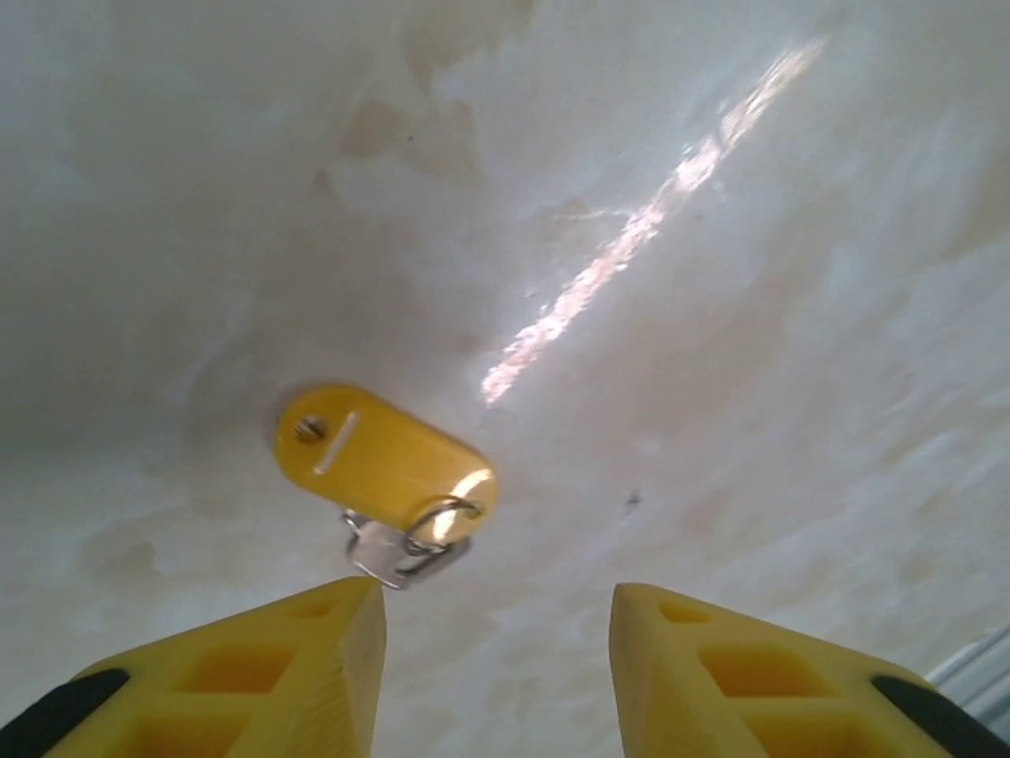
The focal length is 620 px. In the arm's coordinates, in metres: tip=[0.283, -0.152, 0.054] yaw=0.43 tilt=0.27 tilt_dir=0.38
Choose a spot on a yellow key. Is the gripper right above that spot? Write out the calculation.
Yellow key: at (387, 458)
Where the gripper would land: (448, 465)
Gap right in the image ≈ -0.012 m
Gap up in the image ≈ 0.005 m
Image right, in the arm's axes = (cos(yaw), sin(yaw)) = (cos(0.43), sin(0.43)) = (0.909, 0.417)
Image up, in the arm's axes = (-sin(yaw), cos(yaw)) = (-0.417, 0.909)
Move = gap right * image right + gap up * image up = -0.012 * (0.909, 0.417) + 0.005 * (-0.417, 0.909) = (-0.013, 0.000) m
Target = tip + move = (0.283, -0.152) + (-0.013, 0.000) = (0.270, -0.152) m
Length of the move = sqrt((-0.013)^2 + 0.000^2) = 0.013 m
Lined up (within 0.02 m)? 0.013 < 0.02, so yes
